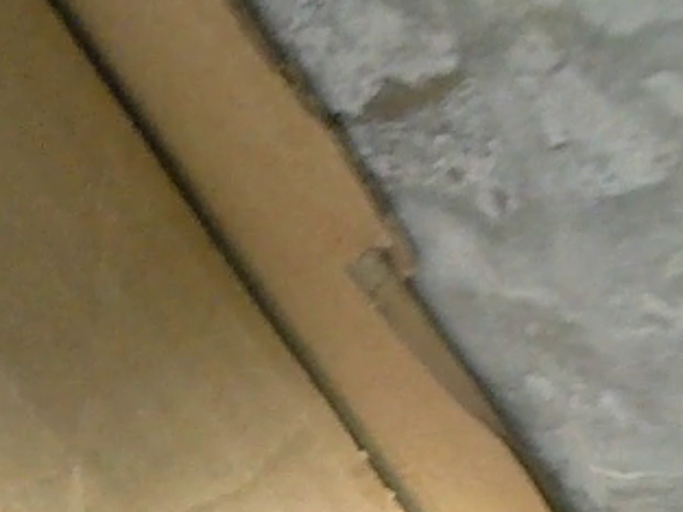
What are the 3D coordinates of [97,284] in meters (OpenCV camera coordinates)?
(-0.036, 0.004, 0.135)

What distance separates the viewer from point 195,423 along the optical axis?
139 mm

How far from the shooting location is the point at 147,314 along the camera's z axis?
138mm

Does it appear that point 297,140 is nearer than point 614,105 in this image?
No

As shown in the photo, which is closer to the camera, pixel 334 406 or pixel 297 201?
pixel 297 201

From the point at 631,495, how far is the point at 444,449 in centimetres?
3.1

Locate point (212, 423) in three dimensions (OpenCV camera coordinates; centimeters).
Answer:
(-2.0, 2.7, 14.0)

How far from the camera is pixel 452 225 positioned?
0.362ft

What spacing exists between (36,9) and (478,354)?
0.273ft

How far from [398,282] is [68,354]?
4.9cm

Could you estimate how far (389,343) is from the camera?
12.9cm

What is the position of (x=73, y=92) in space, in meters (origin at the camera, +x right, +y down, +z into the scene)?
(-0.040, -0.025, 0.137)

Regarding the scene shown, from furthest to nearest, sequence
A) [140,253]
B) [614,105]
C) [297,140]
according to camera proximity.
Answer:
[140,253]
[297,140]
[614,105]

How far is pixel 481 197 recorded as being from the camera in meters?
0.10

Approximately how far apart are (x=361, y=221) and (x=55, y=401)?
0.167 feet

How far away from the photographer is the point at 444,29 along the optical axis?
93 millimetres

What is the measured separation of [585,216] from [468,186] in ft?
0.06

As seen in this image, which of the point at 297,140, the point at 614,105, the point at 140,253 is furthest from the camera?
the point at 140,253

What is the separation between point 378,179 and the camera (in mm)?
117

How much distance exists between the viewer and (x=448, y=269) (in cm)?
11.7

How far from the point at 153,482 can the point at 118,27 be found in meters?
0.07

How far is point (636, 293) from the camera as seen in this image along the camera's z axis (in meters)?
0.09

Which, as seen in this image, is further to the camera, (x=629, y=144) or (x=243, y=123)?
(x=243, y=123)
